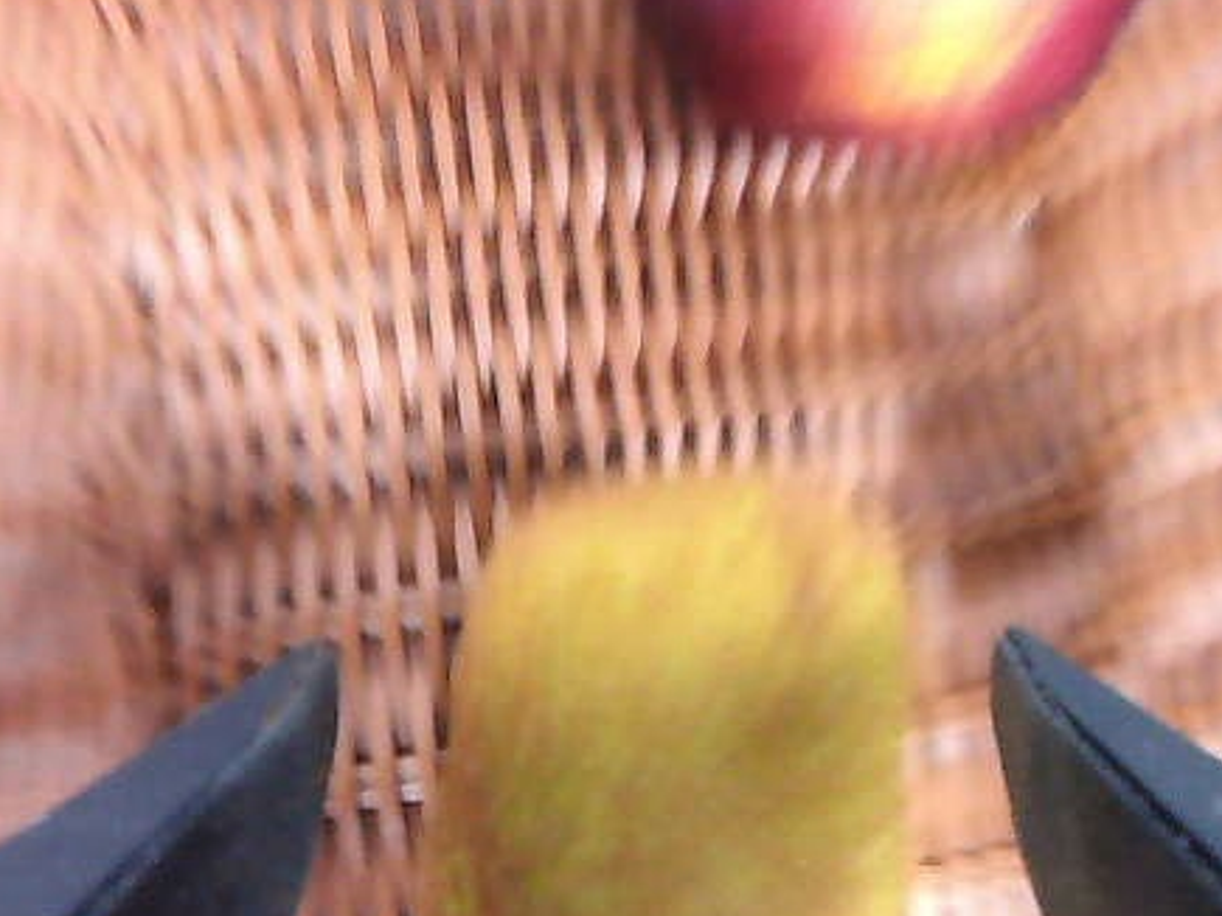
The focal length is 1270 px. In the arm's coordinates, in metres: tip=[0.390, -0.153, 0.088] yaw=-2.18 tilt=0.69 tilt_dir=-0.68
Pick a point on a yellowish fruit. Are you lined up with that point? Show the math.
Yellowish fruit: pixel (678, 760)
Going straight down, the gripper lands at: (678, 677)
Error right in the picture ≈ 0.000 m
Error up in the picture ≈ -0.009 m
Picture right, in the arm's axes = (cos(yaw), sin(yaw)) = (cos(-2.18), sin(-2.18)) = (-0.572, -0.820)
Picture up, in the arm's axes = (-sin(yaw), cos(yaw)) = (0.820, -0.572)
Move = error right * picture right + error up * picture up = 0.000 * (-0.572, -0.820) + (-0.009) * (0.820, -0.572) = (-0.007, 0.005) m
Goal = tip + move = (0.390, -0.153) + (-0.007, 0.005) = (0.383, -0.148) m
Length of the move = sqrt((-0.007)^2 + 0.005^2) = 0.009 m
Lined up (within 0.02 m)? 0.009 < 0.02, so yes
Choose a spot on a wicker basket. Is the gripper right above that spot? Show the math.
Wicker basket: pixel (316, 313)
Going straight down, the gripper lands at: (678, 677)
Error right in the picture ≈ -0.049 m
Error up in the picture ≈ 0.054 m
Picture right, in the arm's axes = (cos(yaw), sin(yaw)) = (cos(-2.18), sin(-2.18)) = (-0.572, -0.820)
Picture up, in the arm's axes = (-sin(yaw), cos(yaw)) = (0.820, -0.572)
Move = error right * picture right + error up * picture up = -0.049 * (-0.572, -0.820) + 0.054 * (0.820, -0.572) = (0.072, 0.009) m
Goal = tip + move = (0.390, -0.153) + (0.072, 0.009) = (0.462, -0.144) m
Length of the move = sqrt(0.072^2 + 0.009^2) = 0.073 m
Lined up (within 0.02 m)? 0.073 >= 0.02, so no
